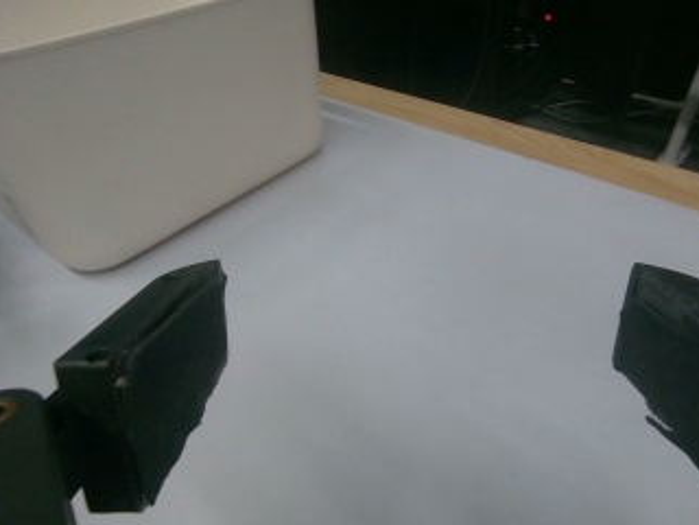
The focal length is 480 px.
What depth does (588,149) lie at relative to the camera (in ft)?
1.511

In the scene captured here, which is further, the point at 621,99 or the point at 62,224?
the point at 621,99

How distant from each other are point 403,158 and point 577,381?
9.94 inches

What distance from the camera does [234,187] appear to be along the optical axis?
1.233 ft

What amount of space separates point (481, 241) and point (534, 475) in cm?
16.7

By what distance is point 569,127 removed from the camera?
1.805m

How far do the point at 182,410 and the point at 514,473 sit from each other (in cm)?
18.1

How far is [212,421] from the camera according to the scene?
24.2 centimetres

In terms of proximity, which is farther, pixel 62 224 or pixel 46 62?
pixel 62 224

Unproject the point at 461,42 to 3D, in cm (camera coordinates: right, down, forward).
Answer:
(35.3, -68.7, 146.3)

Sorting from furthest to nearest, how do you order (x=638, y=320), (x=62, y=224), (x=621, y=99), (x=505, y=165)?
(x=621, y=99) → (x=505, y=165) → (x=62, y=224) → (x=638, y=320)

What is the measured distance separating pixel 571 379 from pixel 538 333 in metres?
0.033

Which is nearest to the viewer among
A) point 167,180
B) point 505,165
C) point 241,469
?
point 241,469

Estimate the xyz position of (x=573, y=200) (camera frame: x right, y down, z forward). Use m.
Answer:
(0.175, -0.049, 0.362)

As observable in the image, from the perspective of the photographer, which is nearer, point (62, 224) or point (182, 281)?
point (182, 281)

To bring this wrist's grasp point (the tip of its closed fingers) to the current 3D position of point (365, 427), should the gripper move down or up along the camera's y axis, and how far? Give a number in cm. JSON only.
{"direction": "down", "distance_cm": 7.5}

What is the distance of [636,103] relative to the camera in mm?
1774

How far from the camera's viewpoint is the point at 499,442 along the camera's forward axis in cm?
22.1

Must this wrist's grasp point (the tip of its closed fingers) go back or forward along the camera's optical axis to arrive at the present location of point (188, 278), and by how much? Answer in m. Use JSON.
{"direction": "back", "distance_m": 0.026}

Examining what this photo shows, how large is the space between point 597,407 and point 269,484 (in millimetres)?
162

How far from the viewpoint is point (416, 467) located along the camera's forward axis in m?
0.217

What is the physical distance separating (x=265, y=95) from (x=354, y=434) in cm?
25.3

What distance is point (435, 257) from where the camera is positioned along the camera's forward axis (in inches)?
12.78

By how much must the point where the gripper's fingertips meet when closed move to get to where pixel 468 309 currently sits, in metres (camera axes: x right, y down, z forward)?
(0.058, 0.022, 0.175)

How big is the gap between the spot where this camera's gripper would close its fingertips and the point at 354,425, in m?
0.144

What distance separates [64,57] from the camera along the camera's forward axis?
0.819 feet

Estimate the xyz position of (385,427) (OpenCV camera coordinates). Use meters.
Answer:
(0.018, 0.081, 0.232)
